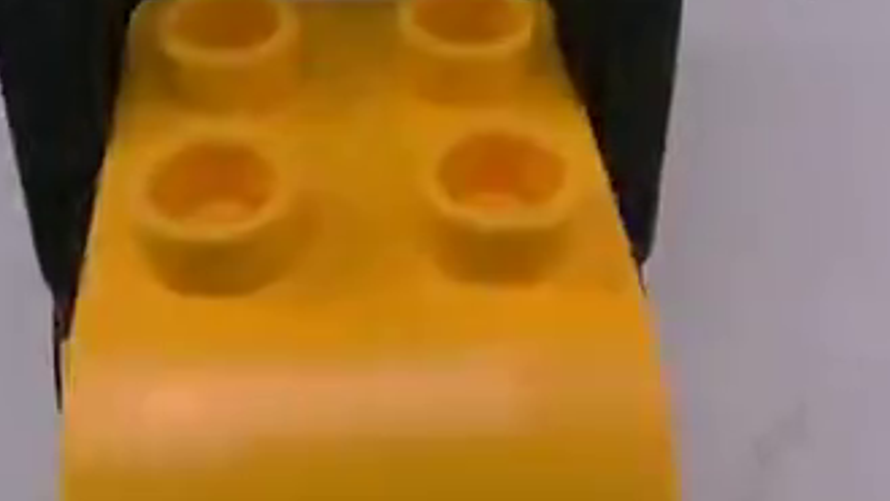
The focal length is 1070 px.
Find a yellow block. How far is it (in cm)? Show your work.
Location: (369, 496)
Edge pixels: (69, 395), (658, 368)
Size in pixels = √((658 − 69)² + (395 − 368)²) = 590 px
Real size ≈ 3.1 cm
Distance = focal length × real size ÷ size in pixels = 1070 × 3.1 ÷ 590 = 5.6 cm
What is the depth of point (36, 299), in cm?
14.1
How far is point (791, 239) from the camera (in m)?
0.149
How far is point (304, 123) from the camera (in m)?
0.070
